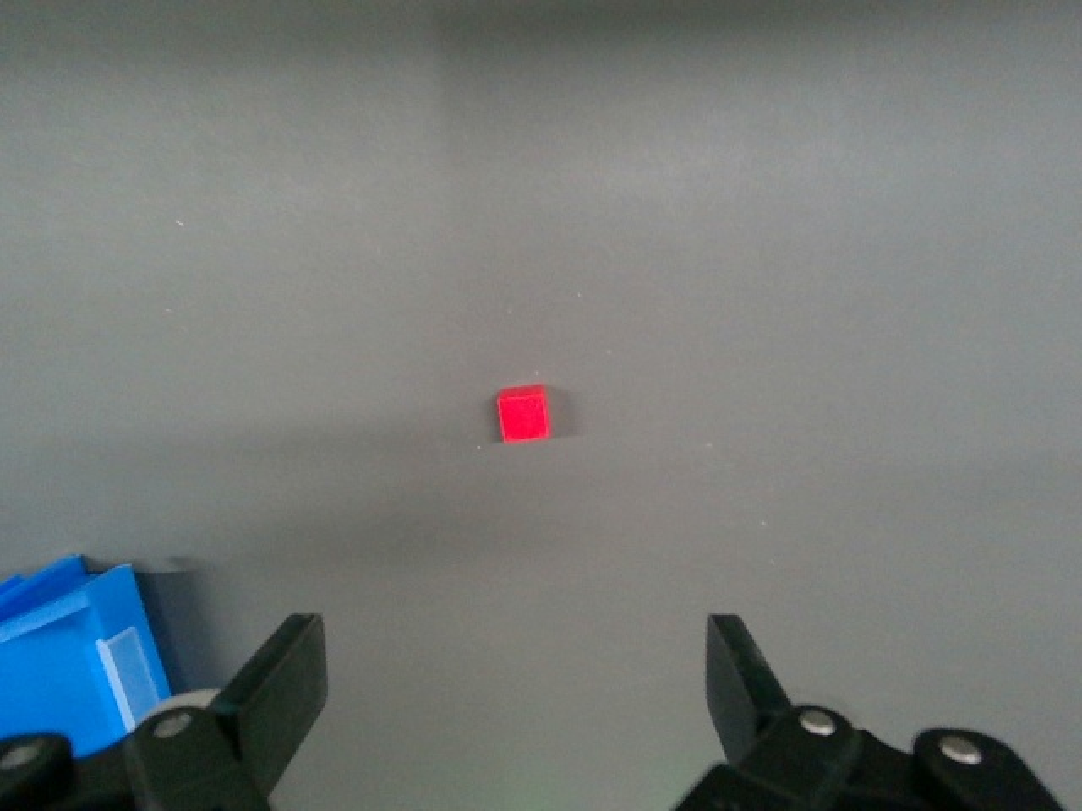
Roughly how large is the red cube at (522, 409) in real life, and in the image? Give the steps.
True span ≈ 4.1 cm
Edge pixels: (520, 388), (526, 440)
Span in the image = √((526 - 520)² + (440 - 388)²) = 52 px
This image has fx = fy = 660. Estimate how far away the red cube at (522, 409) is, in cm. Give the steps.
Distance = focal length × true span / span in the image = 660 × 4.1 / 52 = 52.0 cm
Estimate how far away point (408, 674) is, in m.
0.598
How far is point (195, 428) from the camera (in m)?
0.547
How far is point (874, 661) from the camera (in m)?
0.587
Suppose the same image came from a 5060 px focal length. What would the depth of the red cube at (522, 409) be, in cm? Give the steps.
Distance = focal length × true span / span in the image = 5060 × 4.1 / 52 = 399.0 cm
